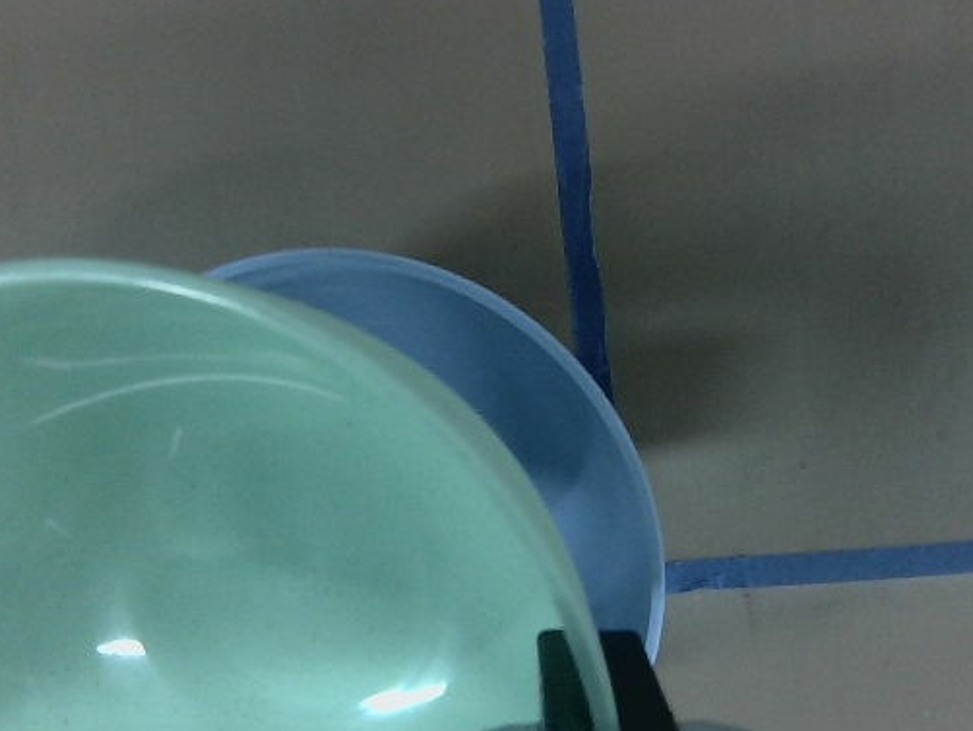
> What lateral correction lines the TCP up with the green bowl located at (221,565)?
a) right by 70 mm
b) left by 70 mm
b)
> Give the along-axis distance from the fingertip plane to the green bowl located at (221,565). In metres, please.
0.014 m
